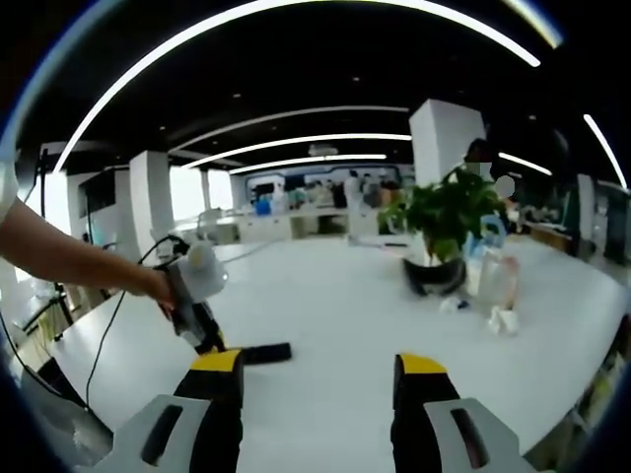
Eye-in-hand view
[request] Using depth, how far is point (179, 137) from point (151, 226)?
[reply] About 1.96 meters apart.
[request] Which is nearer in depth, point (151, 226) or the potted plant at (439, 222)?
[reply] It looks like the potted plant at (439, 222) is nearer.
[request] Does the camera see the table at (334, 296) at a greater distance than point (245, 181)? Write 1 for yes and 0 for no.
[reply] 0
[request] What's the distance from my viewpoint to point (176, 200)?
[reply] It's roughly 4.44 meters from the lens.
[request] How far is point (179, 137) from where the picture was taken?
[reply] It's 3.18 meters away.
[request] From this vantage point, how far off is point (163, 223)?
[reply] Roughly 3.66 meters.
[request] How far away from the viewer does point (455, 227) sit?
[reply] About 0.43 meters from the camera.
